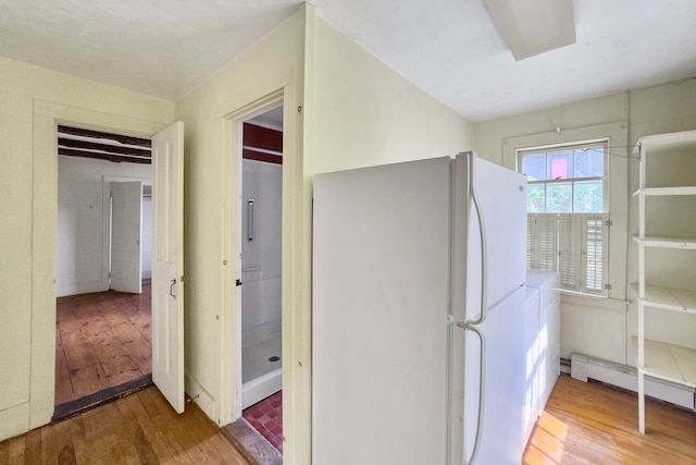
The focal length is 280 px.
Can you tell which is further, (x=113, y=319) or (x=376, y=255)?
(x=113, y=319)

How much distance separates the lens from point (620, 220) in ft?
7.88

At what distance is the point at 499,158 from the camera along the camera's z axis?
9.77ft

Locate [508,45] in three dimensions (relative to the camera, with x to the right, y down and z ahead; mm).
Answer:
(916, -1069, 1622)

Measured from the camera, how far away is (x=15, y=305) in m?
1.86

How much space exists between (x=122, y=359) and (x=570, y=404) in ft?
13.1

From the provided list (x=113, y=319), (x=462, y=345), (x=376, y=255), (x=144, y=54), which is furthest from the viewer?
(x=113, y=319)

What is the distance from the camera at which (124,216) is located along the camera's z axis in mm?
5227

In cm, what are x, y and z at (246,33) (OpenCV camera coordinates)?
(-54, -106, 152)

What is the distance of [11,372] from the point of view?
6.06 feet

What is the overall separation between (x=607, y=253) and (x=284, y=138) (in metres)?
2.85

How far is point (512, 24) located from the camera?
4.73 feet

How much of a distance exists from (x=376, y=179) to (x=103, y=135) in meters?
3.87

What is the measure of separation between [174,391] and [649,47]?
3.86 meters

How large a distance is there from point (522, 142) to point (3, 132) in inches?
160

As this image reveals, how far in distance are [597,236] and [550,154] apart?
873 mm

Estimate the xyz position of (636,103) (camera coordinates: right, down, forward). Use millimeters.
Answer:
(2332, -1036, 2293)

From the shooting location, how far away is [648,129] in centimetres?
227

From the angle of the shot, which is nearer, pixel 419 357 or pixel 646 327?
pixel 419 357

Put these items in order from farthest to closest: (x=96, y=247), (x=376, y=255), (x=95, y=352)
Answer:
(x=96, y=247), (x=95, y=352), (x=376, y=255)

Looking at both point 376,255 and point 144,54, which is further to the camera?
point 144,54

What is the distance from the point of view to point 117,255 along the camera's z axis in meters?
5.29

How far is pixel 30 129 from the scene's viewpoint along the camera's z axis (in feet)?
6.17
